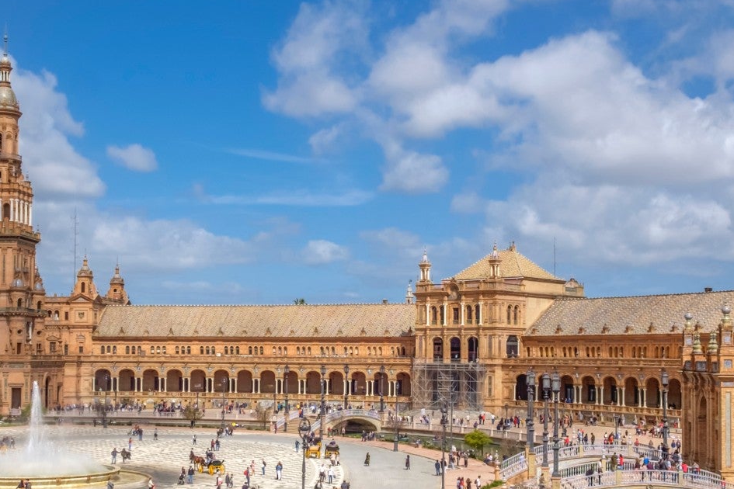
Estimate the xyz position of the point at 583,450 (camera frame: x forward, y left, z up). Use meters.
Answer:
(64.33, -13.29, -12.66)

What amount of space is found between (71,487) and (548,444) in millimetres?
28452

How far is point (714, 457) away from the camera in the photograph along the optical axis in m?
53.4

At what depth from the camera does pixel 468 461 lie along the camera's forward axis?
73.7 metres

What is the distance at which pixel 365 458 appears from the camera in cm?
7355

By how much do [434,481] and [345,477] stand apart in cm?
543

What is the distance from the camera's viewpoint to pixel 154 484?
61.4 metres

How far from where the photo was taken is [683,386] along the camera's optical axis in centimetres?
6188

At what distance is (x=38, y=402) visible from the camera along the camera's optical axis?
80.2 meters

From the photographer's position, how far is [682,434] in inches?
2502

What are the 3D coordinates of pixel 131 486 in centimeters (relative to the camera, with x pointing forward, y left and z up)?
(6149, 1342, -1385)

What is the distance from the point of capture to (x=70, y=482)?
60667 mm

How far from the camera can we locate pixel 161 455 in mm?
78867

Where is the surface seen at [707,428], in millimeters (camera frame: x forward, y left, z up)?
(55849, -18280, -9887)
